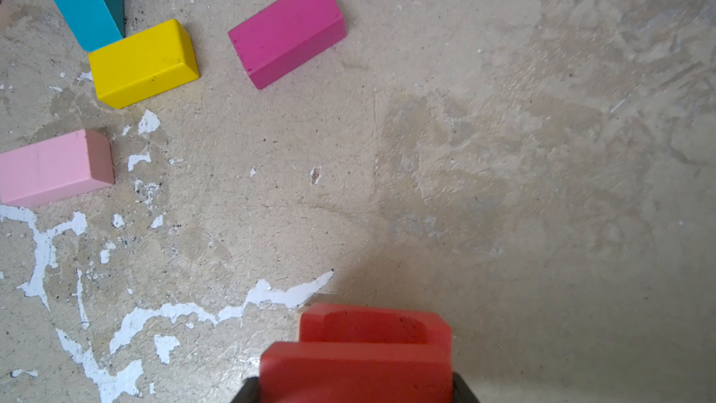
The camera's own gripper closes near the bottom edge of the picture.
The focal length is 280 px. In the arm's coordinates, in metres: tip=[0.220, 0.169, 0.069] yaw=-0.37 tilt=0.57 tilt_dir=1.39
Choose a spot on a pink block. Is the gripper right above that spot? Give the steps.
Pink block: pixel (299, 25)
Going straight down, the gripper lands at: (343, 394)
Gap right in the picture: about -0.029 m
Gap up in the picture: about 0.163 m
Picture right, in the arm's axes = (cos(yaw), sin(yaw)) = (cos(-0.37), sin(-0.37)) = (0.932, -0.362)
Picture up, in the arm's axes = (-sin(yaw), cos(yaw)) = (0.362, 0.932)
Move = gap right * picture right + gap up * picture up = -0.029 * (0.932, -0.362) + 0.163 * (0.362, 0.932) = (0.032, 0.162) m
New position = tip + move = (0.220, 0.169) + (0.032, 0.162) = (0.252, 0.331) m
Length of the move = sqrt(0.032^2 + 0.162^2) = 0.165 m
Lined up (within 0.02 m)? 0.165 >= 0.02, so no
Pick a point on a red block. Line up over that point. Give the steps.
Red block: pixel (352, 400)
Going straight down, the gripper lands at: (343, 394)
Gap right in the picture: about 0.004 m
Gap up in the picture: about 0.006 m, after correcting for the viewing angle (in raw pixels, the point is below the landing spot)
Picture right, in the arm's axes = (cos(yaw), sin(yaw)) = (cos(-0.37), sin(-0.37)) = (0.932, -0.362)
Picture up, in the arm's axes = (-sin(yaw), cos(yaw)) = (0.362, 0.932)
Move = gap right * picture right + gap up * picture up = 0.004 * (0.932, -0.362) + 0.006 * (0.362, 0.932) = (0.006, 0.004) m
New position = tip + move = (0.220, 0.169) + (0.006, 0.004) = (0.226, 0.173) m
Length of the move = sqrt(0.006^2 + 0.004^2) = 0.007 m
Lined up before moving (within 0.02 m)? 0.007 < 0.02, so yes
